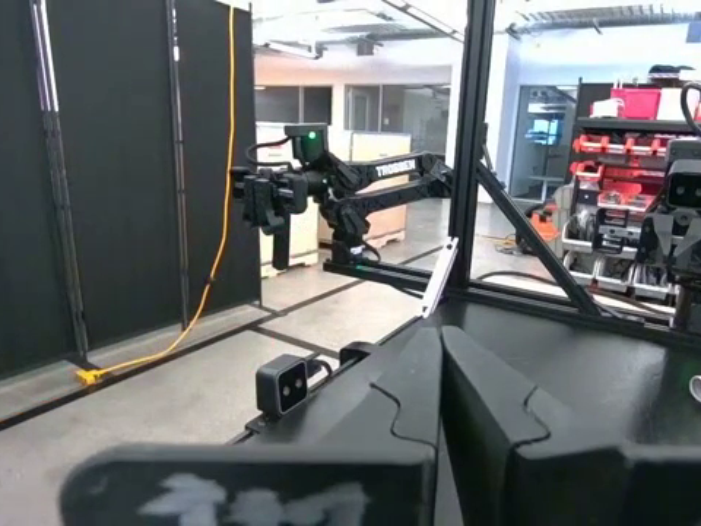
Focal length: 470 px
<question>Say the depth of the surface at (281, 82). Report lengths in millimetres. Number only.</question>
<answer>5071</answer>
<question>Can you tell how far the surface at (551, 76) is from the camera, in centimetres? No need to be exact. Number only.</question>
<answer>487</answer>
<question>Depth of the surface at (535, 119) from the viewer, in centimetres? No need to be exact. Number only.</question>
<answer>482</answer>
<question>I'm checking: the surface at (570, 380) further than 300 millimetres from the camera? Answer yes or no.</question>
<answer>Yes</answer>
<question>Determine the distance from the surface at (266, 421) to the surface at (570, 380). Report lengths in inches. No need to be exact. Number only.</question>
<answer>14</answer>
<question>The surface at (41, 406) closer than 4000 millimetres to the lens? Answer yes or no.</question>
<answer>Yes</answer>
